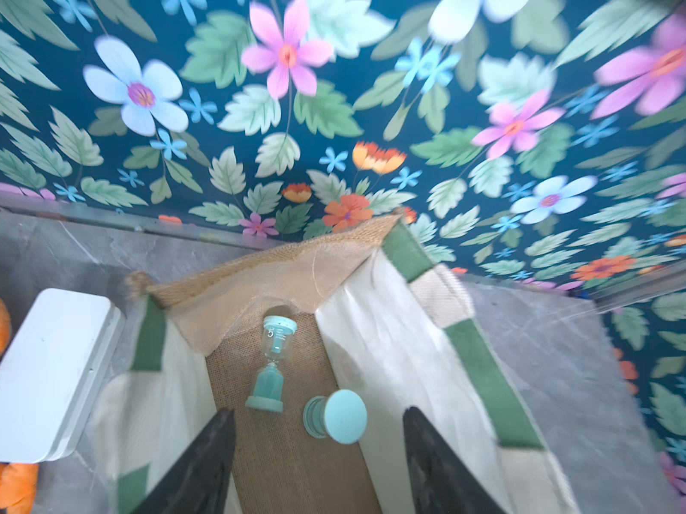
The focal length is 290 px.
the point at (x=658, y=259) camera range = 53.3 centimetres
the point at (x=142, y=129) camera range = 29.7 centimetres
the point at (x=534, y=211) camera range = 42.0 centimetres
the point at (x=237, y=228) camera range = 43.8 centimetres
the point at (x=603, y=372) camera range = 54.4 centimetres
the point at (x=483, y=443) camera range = 20.8 centimetres
